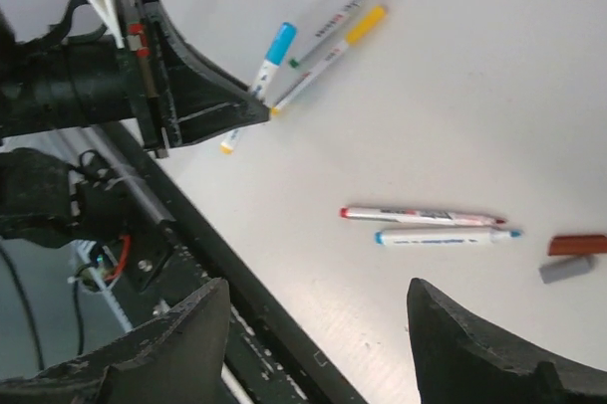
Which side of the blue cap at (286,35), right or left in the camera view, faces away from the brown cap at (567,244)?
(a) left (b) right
a
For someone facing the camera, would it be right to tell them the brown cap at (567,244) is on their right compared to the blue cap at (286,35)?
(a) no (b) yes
a
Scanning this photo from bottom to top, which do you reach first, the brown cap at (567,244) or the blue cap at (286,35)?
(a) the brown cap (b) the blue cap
a
